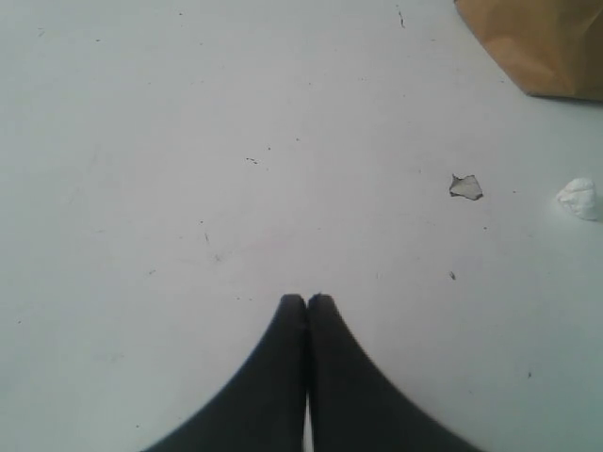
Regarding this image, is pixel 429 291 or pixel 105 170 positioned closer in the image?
pixel 429 291

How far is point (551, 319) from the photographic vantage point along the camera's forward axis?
0.778 feet

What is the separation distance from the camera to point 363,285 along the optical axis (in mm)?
249

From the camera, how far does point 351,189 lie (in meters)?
0.296

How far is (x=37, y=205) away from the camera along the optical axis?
28.7 cm

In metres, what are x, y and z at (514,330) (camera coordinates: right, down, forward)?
(0.107, 0.063, 0.233)

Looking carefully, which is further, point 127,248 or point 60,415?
point 127,248

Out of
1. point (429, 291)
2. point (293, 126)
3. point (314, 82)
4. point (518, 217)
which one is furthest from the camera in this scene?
point (314, 82)

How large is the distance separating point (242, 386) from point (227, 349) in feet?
0.519

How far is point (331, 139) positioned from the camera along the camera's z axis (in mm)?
327

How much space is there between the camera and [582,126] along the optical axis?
33.6 centimetres

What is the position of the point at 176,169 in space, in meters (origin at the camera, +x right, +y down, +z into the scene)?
(-0.082, -0.024, 0.308)

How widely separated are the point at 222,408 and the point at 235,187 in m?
0.233

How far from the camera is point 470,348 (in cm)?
22.7

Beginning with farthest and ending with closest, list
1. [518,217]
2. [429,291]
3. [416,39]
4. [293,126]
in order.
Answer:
[416,39] > [293,126] > [518,217] > [429,291]

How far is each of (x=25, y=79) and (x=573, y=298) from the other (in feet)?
1.353

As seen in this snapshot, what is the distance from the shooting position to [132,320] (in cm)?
23.7

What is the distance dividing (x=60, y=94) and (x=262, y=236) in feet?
0.699

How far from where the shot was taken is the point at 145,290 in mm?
248

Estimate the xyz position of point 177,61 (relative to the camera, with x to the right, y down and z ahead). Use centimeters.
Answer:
(-10.3, -12.0, 39.0)

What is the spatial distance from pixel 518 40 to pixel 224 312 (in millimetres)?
304

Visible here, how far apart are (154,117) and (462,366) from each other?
0.262 meters

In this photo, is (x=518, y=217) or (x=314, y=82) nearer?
(x=518, y=217)
